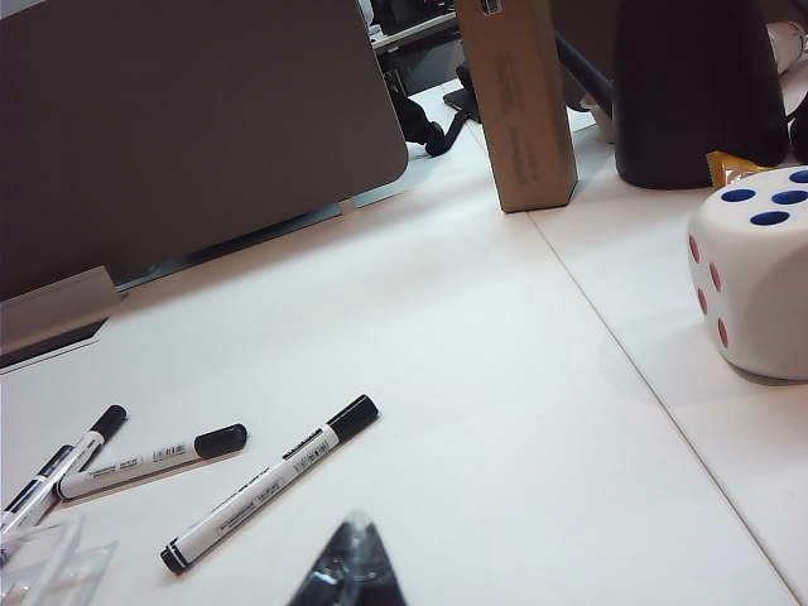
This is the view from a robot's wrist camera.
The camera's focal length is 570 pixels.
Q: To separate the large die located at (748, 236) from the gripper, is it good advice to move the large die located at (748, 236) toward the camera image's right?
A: yes
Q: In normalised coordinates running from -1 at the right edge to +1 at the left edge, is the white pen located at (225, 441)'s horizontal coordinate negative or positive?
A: positive
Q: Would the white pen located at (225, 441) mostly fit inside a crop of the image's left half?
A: yes
